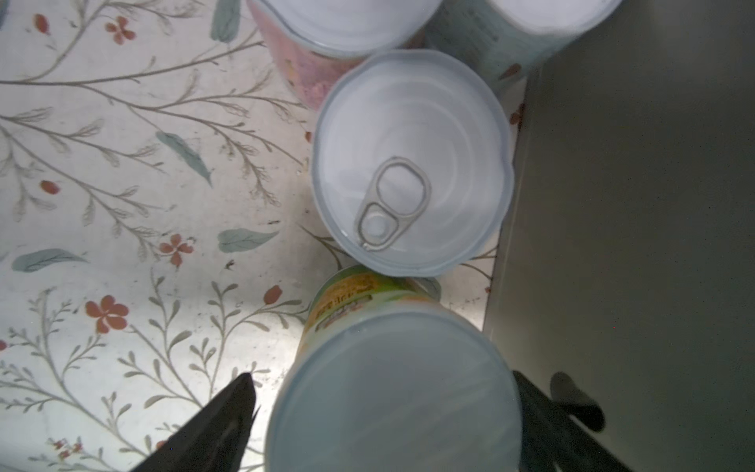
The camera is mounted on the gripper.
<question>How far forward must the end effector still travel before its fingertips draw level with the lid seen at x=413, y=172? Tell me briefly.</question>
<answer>About 3.4 centimetres.</answer>
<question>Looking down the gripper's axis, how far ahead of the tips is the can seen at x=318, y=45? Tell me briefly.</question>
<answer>Approximately 4.8 centimetres.</answer>
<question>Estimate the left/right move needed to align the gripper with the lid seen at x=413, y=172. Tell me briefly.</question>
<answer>Around 1.4 centimetres right.</answer>
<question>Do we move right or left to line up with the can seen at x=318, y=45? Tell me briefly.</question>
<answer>Left for the can seen at x=318, y=45.</answer>
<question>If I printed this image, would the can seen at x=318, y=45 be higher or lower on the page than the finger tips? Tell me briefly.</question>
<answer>The can seen at x=318, y=45 is higher in the image.</answer>
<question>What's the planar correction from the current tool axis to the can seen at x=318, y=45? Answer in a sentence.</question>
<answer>The gripper should go 1.9 centimetres left and 10.2 centimetres up.</answer>
